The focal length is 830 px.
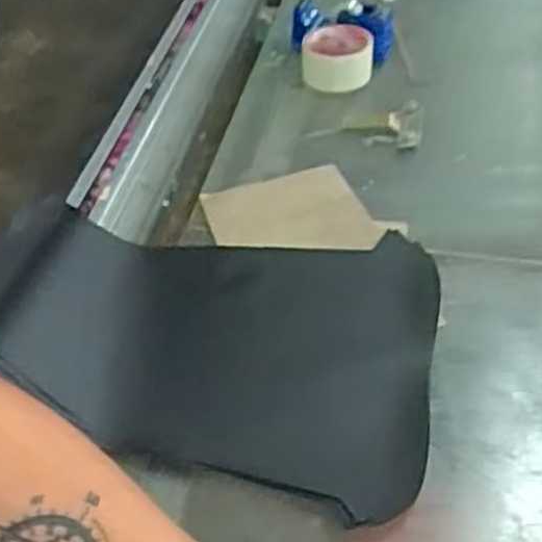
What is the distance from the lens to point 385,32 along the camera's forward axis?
1032mm

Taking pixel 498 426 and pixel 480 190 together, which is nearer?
pixel 498 426

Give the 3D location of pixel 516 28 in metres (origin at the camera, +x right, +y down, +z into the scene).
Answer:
(0.311, -0.307, 1.098)

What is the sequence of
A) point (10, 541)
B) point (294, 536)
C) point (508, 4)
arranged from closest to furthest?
point (10, 541), point (294, 536), point (508, 4)

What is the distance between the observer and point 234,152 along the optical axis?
3.315 ft

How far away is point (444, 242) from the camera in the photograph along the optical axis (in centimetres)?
82.6

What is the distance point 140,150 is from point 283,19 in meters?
0.309

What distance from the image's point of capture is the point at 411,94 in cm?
98.2

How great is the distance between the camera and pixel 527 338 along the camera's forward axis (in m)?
0.738

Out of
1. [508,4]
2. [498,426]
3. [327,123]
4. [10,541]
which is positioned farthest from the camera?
[508,4]

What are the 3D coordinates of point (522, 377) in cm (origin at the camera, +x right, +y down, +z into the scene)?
(20.9, 8.9, 70.4)

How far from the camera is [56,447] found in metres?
0.399

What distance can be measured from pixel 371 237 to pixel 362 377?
0.544 ft

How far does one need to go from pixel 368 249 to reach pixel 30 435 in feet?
1.625

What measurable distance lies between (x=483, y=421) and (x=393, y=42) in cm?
50.2

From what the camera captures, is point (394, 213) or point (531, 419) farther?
point (394, 213)

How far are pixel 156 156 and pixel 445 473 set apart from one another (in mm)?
492

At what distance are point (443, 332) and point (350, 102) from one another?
36.2 cm

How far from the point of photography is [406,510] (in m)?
0.611

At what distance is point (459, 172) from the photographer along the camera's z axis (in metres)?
0.907

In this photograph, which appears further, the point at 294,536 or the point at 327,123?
the point at 327,123

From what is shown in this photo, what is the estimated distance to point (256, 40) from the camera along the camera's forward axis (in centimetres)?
123.2

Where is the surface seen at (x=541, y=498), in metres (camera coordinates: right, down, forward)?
(0.201, 0.170, 0.623)
